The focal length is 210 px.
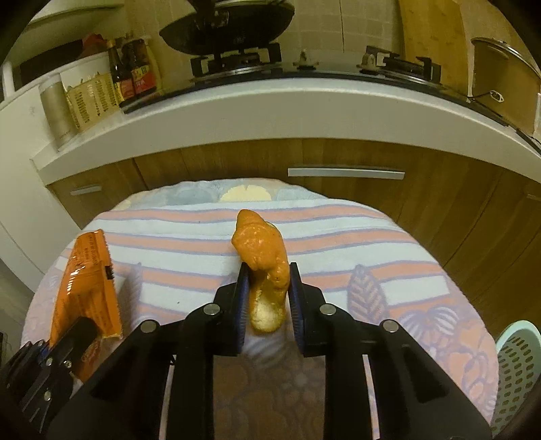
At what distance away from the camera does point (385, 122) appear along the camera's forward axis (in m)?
0.169

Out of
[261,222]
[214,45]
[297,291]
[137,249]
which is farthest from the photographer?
[214,45]

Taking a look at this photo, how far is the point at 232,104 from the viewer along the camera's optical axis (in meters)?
0.180

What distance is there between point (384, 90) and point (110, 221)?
0.373m

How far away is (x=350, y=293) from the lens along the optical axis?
139mm

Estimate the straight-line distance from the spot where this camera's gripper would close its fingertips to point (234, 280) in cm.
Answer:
4.4

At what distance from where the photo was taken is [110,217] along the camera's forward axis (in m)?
0.228

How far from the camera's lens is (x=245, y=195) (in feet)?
0.747

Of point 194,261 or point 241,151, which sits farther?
point 241,151

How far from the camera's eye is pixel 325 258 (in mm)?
162

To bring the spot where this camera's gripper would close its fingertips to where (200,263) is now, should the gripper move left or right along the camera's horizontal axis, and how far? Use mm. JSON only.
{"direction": "left", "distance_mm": 62}

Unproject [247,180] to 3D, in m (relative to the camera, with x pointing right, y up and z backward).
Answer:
(-0.027, 0.048, -0.247)

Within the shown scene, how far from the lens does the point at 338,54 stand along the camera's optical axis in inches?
20.52

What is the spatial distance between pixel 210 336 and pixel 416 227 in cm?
34.6

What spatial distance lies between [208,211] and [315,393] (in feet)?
0.631

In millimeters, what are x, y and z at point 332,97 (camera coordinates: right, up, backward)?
(59, 114, -164)

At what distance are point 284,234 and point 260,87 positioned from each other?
158 millimetres

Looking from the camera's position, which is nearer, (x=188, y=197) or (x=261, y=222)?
(x=261, y=222)

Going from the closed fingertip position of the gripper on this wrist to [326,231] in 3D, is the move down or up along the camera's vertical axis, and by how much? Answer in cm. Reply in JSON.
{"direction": "up", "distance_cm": 2.7}

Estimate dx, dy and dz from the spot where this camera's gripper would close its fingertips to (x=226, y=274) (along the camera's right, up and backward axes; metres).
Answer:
(-0.036, -0.008, -0.035)

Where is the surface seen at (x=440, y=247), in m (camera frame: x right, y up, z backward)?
(0.342, -0.054, -0.312)

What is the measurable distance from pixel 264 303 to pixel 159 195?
0.687 feet

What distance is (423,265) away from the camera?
5.62 inches

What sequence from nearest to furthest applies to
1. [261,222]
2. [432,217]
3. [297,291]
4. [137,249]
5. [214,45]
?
[297,291] < [261,222] < [137,249] < [432,217] < [214,45]

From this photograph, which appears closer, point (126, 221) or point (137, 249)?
point (137, 249)

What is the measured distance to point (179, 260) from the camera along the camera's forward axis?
0.580 ft

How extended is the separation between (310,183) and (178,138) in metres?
0.169
